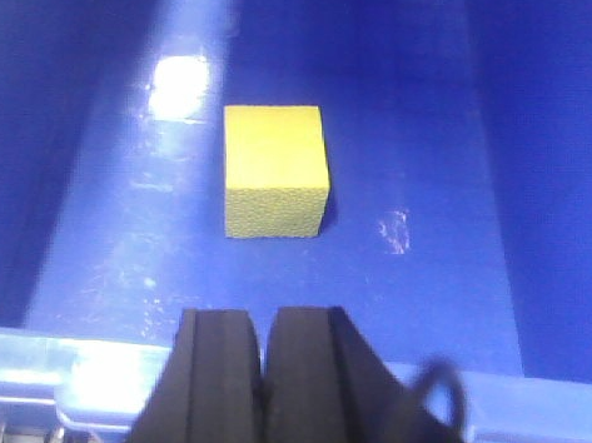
Question: Before I do anything, I need to know how wide the yellow foam block is. Reply in plain English.
Answer: My estimate is 5.8 cm.

